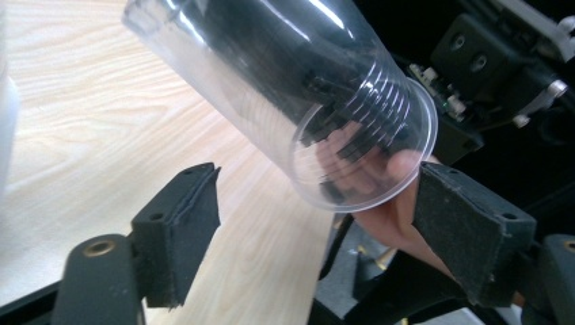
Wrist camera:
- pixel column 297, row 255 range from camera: 30.5 cm
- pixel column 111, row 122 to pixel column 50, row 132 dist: 4.9 cm
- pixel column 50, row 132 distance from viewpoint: 22.4 cm
